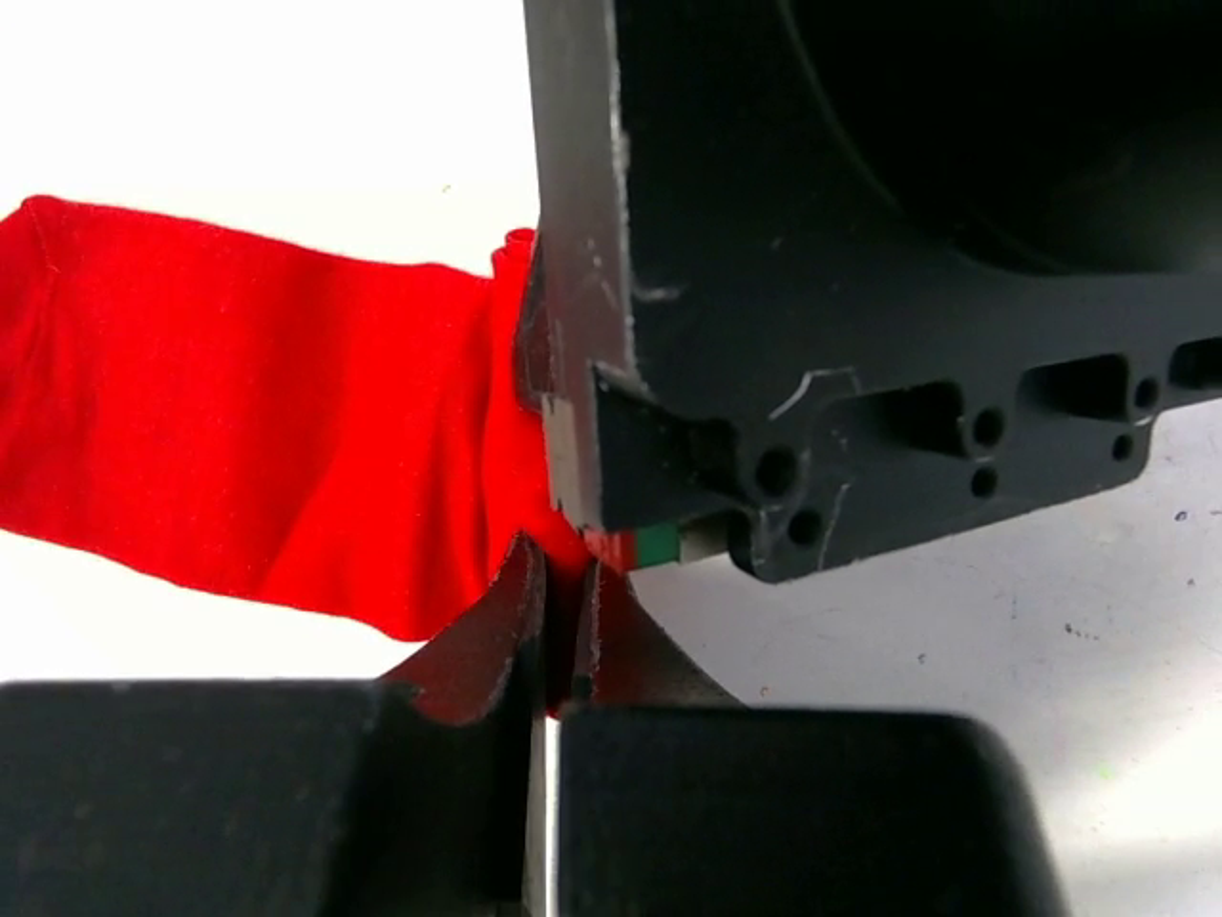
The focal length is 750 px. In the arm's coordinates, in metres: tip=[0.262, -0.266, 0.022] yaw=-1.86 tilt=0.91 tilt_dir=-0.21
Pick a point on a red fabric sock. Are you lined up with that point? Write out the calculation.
Red fabric sock: pixel (243, 415)
Where the gripper would land, going straight down: (587, 546)
Gap right in the image ≈ -0.075 m
Gap up in the image ≈ 0.028 m
Image right, in the arm's axes = (cos(yaw), sin(yaw)) = (cos(-1.86), sin(-1.86)) = (-0.285, -0.958)
Image up, in the arm's axes = (-sin(yaw), cos(yaw)) = (0.958, -0.285)
Move = gap right * image right + gap up * image up = -0.075 * (-0.285, -0.958) + 0.028 * (0.958, -0.285) = (0.048, 0.064) m
Target = tip + move = (0.262, -0.266) + (0.048, 0.064) = (0.310, -0.202) m
Length of the move = sqrt(0.048^2 + 0.064^2) = 0.080 m
Lined up (within 0.02 m)? 0.080 >= 0.02, so no
